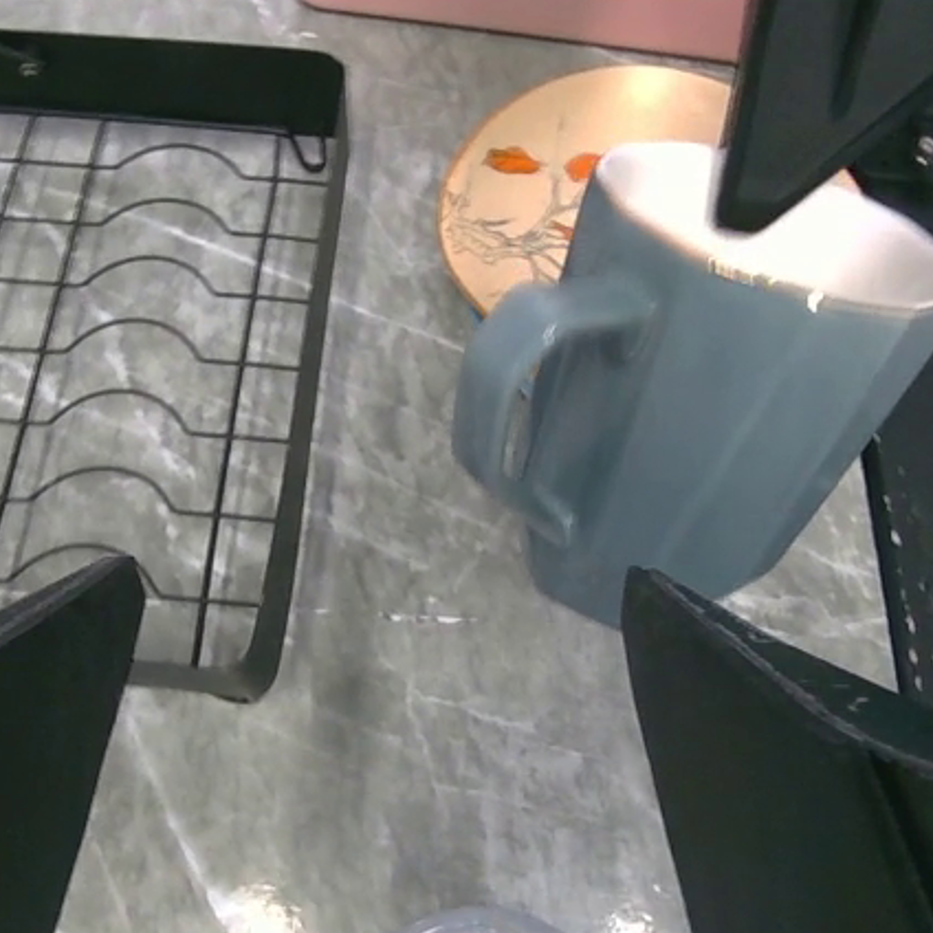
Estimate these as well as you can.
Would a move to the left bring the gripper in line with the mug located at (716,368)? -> No
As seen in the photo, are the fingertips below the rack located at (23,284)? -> Yes
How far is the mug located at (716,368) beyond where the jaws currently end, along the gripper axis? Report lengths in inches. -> 1.7 inches
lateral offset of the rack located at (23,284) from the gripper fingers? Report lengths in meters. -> Left 0.188 meters
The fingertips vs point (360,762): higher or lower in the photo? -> Higher
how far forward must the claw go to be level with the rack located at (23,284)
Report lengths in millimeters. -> 258 millimeters
